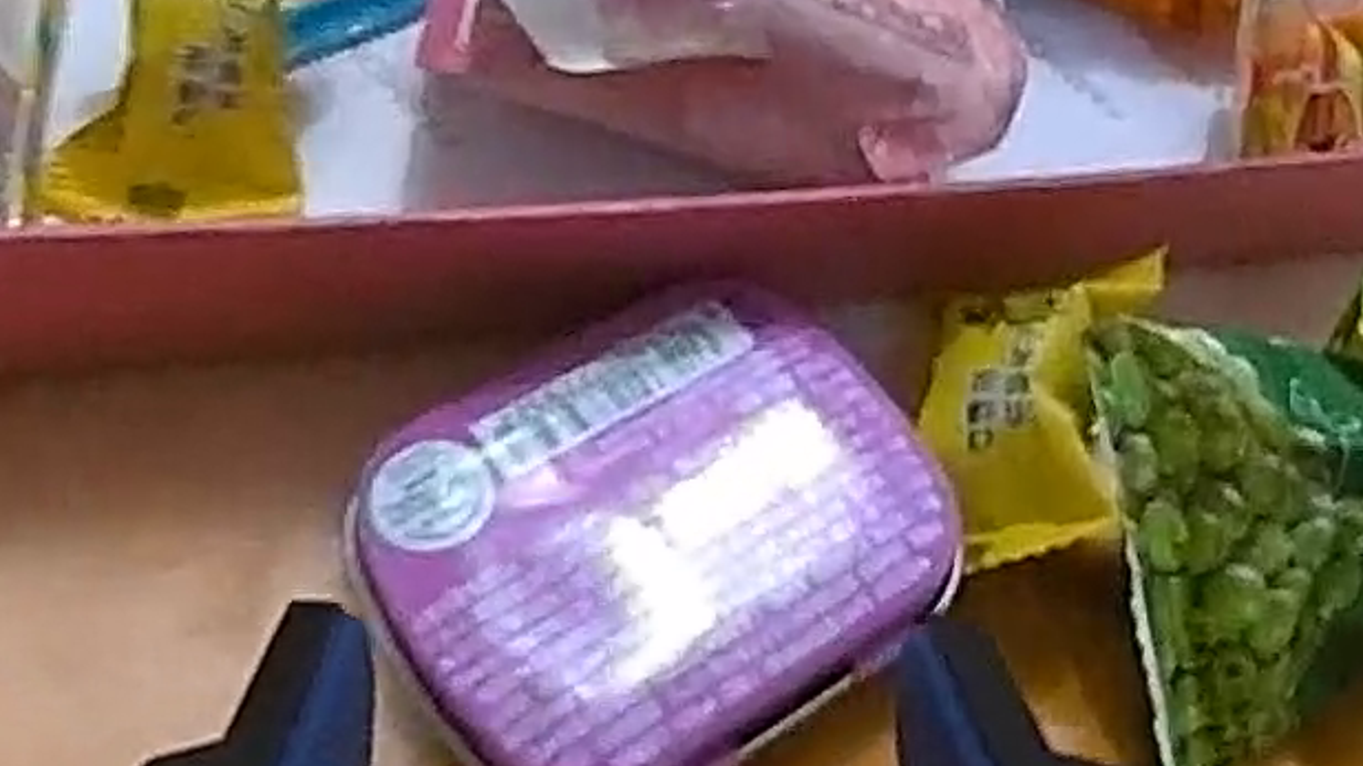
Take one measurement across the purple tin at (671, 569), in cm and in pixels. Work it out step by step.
Actual size ≈ 4.6 cm
Edges: (529, 362), (781, 730)
Size in pixels = √((781 − 529)² + (730 − 362)²) = 446 px
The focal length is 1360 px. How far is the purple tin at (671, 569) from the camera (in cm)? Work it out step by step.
Distance = focal length × actual size ÷ size in pixels = 1360 × 4.6 ÷ 446 = 14.0 cm
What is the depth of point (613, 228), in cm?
14.0
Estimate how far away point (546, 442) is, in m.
0.14
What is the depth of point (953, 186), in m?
0.15
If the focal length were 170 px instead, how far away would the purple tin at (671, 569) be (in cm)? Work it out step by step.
Distance = focal length × actual size ÷ size in pixels = 170 × 4.6 ÷ 446 = 1.8 cm
